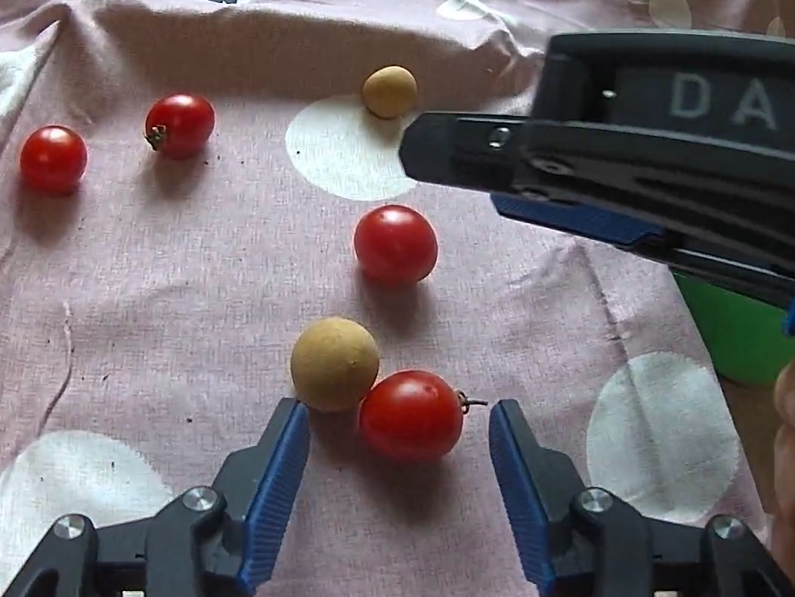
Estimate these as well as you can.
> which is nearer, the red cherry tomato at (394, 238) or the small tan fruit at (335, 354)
small tan fruit
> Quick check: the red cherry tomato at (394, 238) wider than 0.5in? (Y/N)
Y
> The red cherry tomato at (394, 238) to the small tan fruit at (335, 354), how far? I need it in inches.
1.9
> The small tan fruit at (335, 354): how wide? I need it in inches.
1.0
